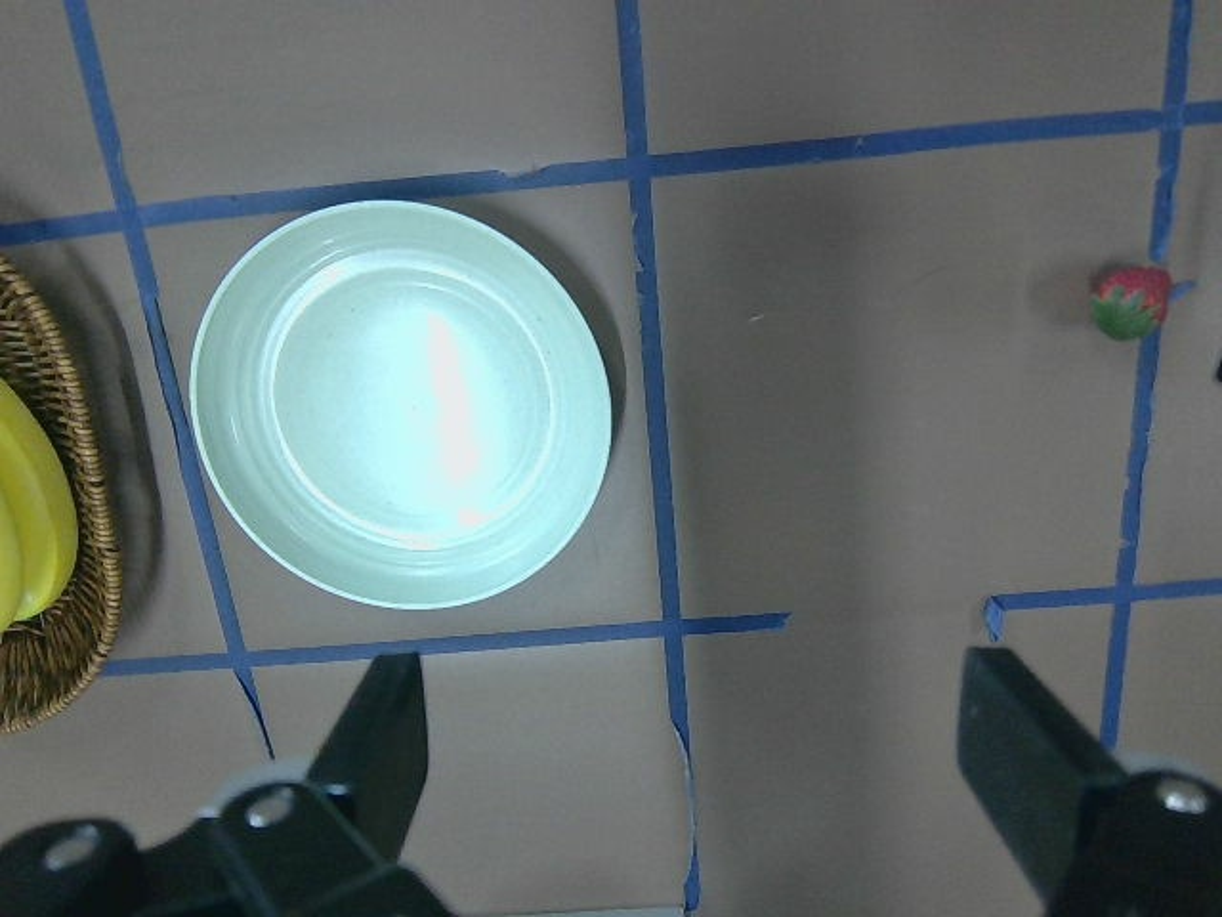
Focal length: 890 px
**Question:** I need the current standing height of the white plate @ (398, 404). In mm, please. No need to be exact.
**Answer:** About 20 mm

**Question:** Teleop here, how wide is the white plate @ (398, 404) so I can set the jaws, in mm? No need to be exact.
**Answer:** About 199 mm

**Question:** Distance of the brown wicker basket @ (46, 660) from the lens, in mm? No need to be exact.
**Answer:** About 469 mm

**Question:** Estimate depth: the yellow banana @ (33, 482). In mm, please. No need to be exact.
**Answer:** About 407 mm

